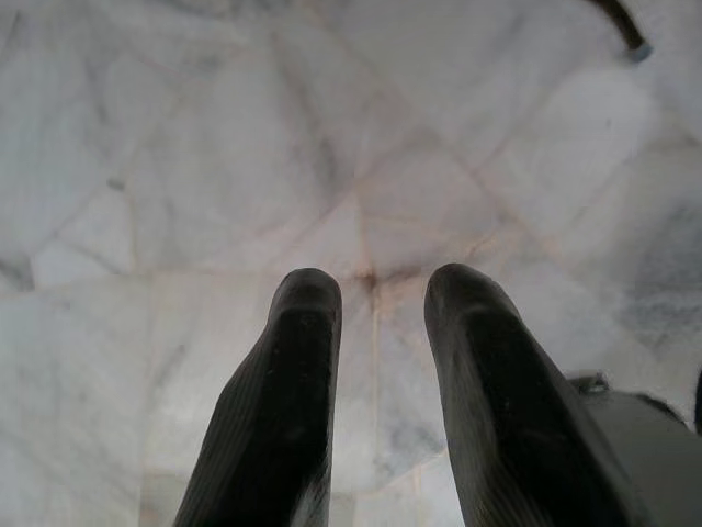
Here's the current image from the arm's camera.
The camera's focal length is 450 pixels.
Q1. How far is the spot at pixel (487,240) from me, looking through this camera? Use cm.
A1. Roughly 66.2 cm from the viewpoint.

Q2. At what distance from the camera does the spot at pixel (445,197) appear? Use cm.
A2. The depth is 67.6 cm.

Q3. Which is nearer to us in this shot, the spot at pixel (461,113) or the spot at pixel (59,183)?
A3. The closer one is the spot at pixel (461,113).

